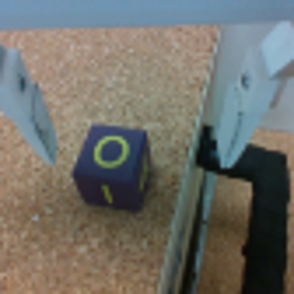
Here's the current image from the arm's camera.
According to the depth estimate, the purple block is 20 cm from the camera.
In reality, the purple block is 4 cm wide.
